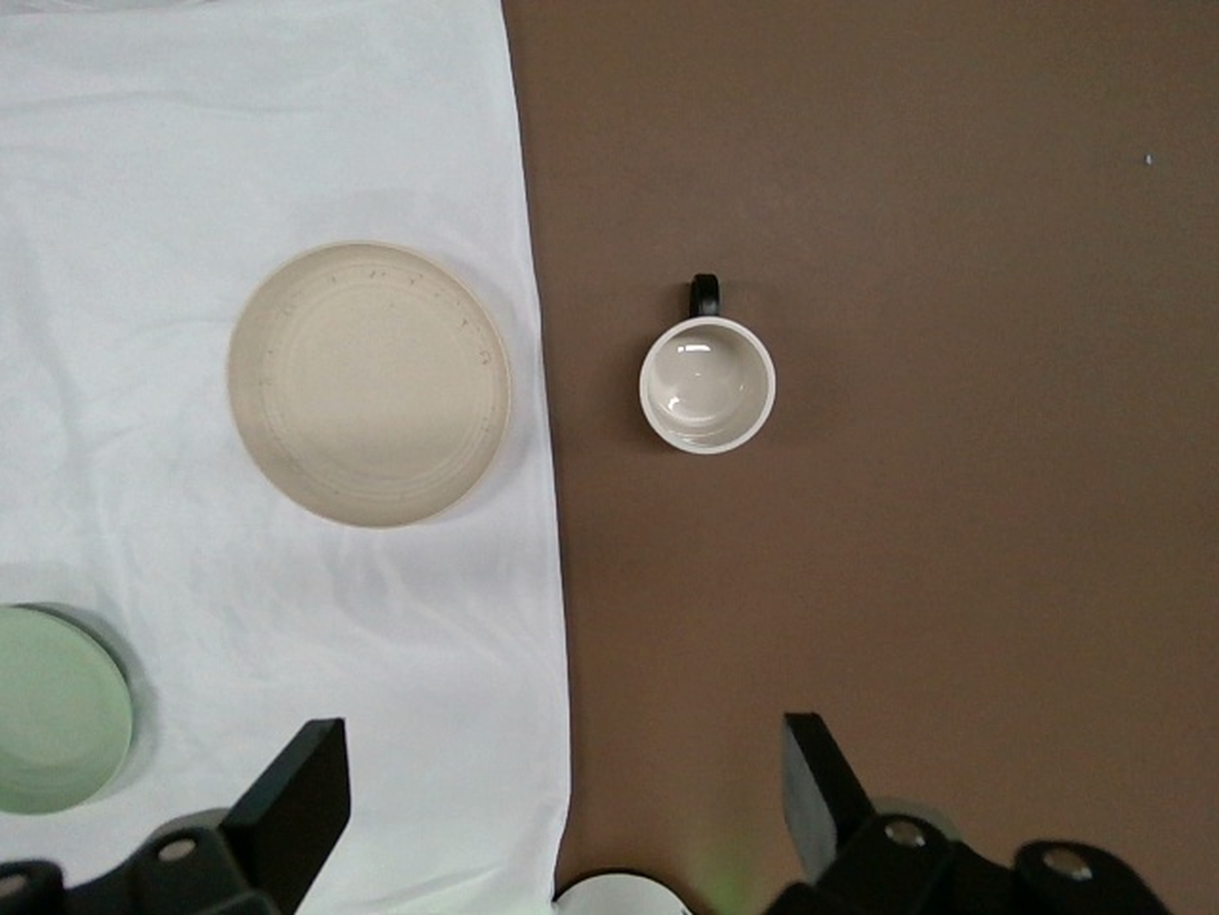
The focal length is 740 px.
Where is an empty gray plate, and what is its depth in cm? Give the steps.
Pixel: (370, 382)
Edge pixels: (265, 281), (471, 487)
Apparent size = √((471 - 265)² + (487 - 281)²) = 291 px
Physical size ≈ 22.6 cm
Depth = focal length × physical size / apparent size = 740 × 22.6 / 291 = 57.5 cm
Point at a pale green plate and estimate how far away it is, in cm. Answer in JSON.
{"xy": [58, 708], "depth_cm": 66.2}
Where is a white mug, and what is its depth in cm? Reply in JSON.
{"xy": [705, 387], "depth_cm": 59.5}
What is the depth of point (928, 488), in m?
0.610
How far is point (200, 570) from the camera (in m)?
0.636
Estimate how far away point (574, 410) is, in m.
0.606
